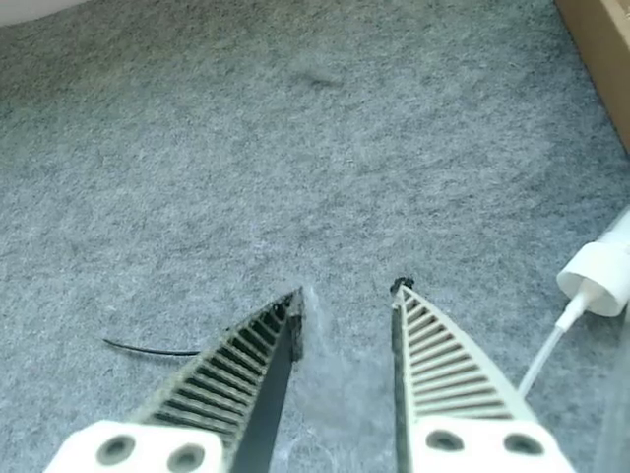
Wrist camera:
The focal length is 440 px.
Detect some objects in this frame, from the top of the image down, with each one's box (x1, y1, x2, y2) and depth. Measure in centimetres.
- brown cardboard box: [556, 0, 630, 151]; 19.1 cm
- white object: [519, 206, 630, 396]; 15.4 cm
- white object: [410, 417, 575, 473]; 7.7 cm
- white object: [44, 421, 222, 473]; 7.5 cm

